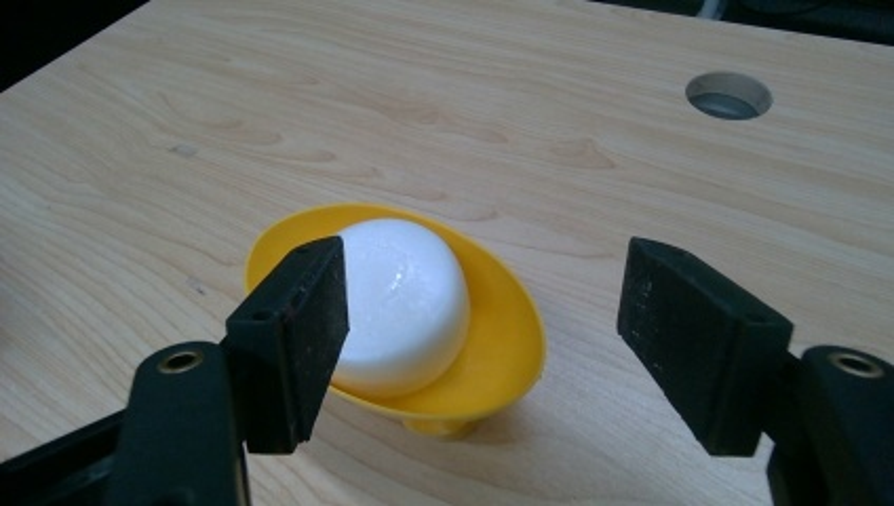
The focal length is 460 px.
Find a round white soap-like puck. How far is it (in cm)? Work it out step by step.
Location: (407, 294)
Edge pixels: (399, 392), (407, 221)
Size in pixels = √((407 - 399)² + (392 - 221)²) = 171 px
Real size ≈ 6.4 cm
Distance = focal length · real size / size in pixels = 460 · 6.4 / 171 = 17.2 cm
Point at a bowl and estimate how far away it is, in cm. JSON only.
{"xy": [492, 374], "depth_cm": 16.7}
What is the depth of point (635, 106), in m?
0.30
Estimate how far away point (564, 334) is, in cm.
21.2
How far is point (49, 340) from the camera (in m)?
0.25
